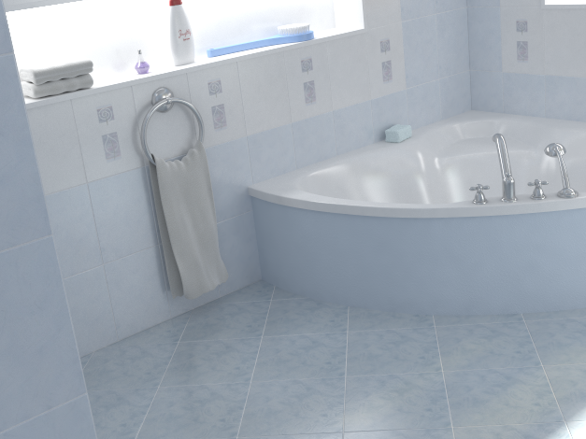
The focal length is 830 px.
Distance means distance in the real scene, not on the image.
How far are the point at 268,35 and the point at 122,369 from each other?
1636 mm

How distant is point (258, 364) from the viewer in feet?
9.93

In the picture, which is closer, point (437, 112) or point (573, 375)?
point (573, 375)

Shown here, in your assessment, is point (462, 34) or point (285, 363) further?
point (462, 34)

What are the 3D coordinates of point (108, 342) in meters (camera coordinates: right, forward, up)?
(-0.73, 3.31, -0.49)

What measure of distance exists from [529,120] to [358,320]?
1.57 metres

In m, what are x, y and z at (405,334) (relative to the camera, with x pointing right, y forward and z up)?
(0.42, 3.12, -0.43)

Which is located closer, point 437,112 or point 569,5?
point 569,5

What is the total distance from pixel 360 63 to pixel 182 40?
95 cm

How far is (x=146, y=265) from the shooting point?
3.35 m

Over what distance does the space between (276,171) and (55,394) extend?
2.22 meters

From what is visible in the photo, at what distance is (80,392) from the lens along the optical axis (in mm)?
1619

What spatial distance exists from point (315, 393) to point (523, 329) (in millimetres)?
837

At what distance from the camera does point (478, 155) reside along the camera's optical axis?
13.2 ft

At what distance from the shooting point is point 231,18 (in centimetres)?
362

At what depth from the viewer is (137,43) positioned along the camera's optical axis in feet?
11.0

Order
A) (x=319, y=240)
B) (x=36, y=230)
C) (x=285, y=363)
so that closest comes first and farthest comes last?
(x=36, y=230) → (x=285, y=363) → (x=319, y=240)

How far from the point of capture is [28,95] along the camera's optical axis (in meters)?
3.00

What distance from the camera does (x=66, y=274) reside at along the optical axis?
313 centimetres

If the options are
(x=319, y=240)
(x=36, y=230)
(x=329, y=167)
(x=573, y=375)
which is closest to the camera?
(x=36, y=230)

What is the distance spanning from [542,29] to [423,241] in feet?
5.00

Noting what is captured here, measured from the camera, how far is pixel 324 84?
3.79 meters

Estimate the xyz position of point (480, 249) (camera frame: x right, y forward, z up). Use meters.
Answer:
(0.70, 3.11, -0.11)
